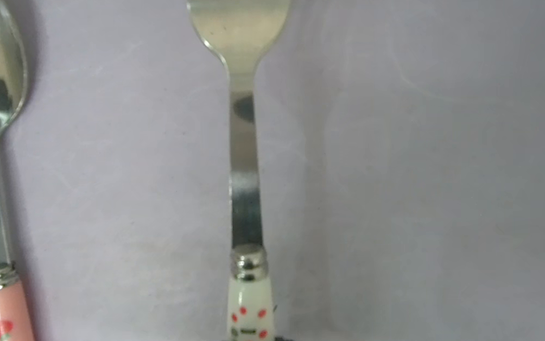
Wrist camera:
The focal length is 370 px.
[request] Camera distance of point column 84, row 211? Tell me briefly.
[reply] Looks like 11.9 centimeters.
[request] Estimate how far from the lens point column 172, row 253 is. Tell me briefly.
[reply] The camera is 12.1 centimeters from point column 172, row 253.
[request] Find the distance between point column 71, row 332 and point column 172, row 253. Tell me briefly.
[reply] roughly 4.6 centimeters
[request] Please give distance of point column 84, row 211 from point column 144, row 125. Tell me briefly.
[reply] I get 3.5 centimeters.
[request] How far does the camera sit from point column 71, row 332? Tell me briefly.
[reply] Somewhere near 12.6 centimeters.
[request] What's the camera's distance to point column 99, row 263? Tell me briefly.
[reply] It's roughly 12.2 centimeters from the lens.
